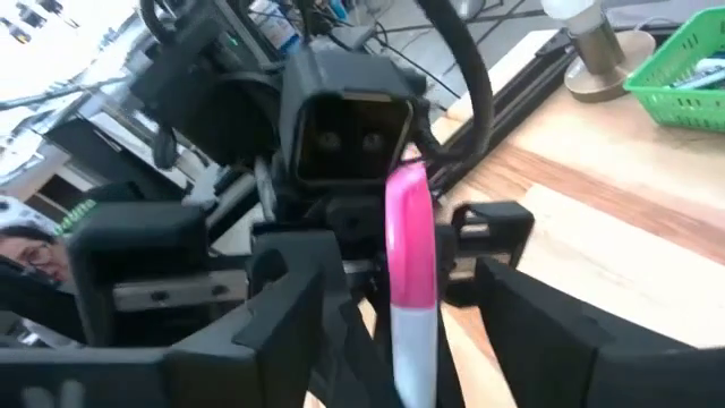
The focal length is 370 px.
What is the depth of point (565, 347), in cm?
6.5
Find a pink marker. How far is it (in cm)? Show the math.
Position in the image: (409, 205)
Opposite edges: (391, 287), (435, 285)
Span in pixels = √((435 − 391)² + (287 − 285)²) = 44 px
Actual span ≈ 1.2 cm
Depth = focal length × actual span / span in pixels = 370 × 1.2 / 44 = 10.1 cm
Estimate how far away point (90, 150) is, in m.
3.172
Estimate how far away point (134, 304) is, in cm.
13.1
